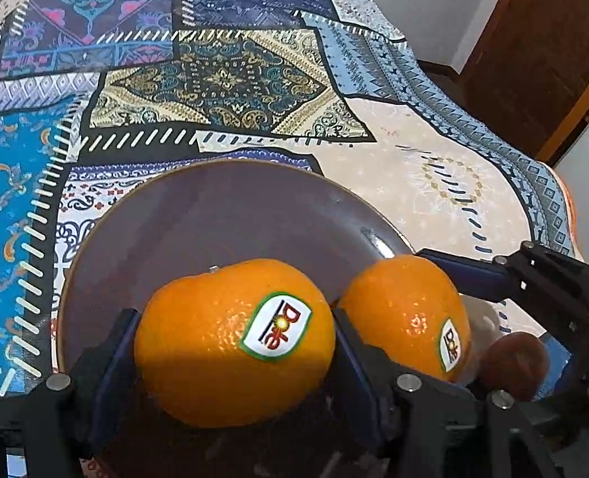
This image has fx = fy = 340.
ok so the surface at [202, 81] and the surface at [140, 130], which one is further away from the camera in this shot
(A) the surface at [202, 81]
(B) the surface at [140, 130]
(A) the surface at [202, 81]
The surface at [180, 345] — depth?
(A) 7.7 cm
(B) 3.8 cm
(A) 7.7 cm
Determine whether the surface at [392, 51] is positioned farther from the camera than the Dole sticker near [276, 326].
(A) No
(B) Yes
(B) Yes
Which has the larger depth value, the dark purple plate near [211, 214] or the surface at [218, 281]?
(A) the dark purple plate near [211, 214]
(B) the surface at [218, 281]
(A) the dark purple plate near [211, 214]
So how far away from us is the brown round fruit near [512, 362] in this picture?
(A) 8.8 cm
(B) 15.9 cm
(B) 15.9 cm
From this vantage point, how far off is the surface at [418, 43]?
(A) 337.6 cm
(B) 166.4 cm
(B) 166.4 cm
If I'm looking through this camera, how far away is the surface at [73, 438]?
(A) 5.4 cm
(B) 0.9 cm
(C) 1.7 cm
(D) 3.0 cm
(A) 5.4 cm
